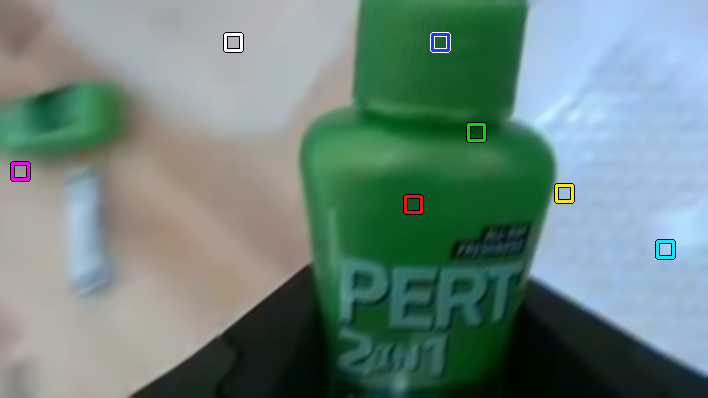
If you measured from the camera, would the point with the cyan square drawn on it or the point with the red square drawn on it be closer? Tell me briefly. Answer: The point with the red square drawn on it is nearer.
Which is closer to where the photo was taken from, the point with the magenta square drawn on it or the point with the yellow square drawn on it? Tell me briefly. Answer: That would be the point with the yellow square drawn on it.
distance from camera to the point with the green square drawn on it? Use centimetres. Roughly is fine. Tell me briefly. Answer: Around 8 centimeters.
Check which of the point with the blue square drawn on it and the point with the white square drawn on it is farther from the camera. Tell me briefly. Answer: The point with the white square drawn on it is more distant.
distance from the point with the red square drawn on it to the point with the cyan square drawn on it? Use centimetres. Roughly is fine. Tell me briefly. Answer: It's about 22 centimeters.
